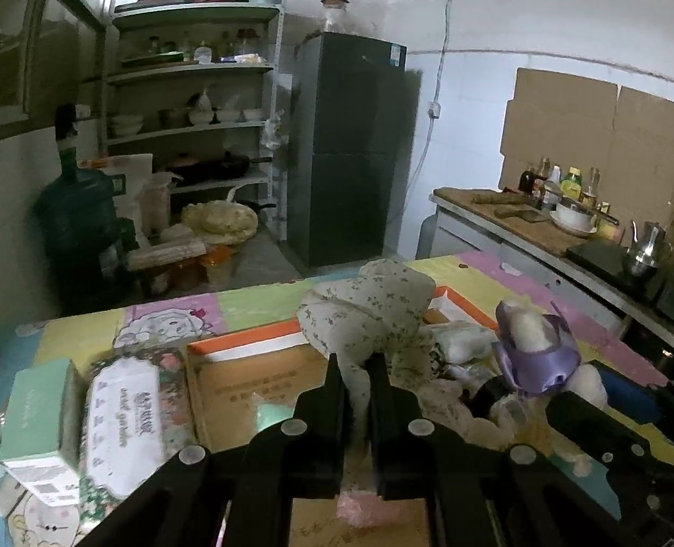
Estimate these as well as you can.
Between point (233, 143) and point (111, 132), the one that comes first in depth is point (111, 132).
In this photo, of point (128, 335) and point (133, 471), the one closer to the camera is point (133, 471).
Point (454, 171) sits 6 feet from the camera.
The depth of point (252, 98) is 6 feet.
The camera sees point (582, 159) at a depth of 3 feet.
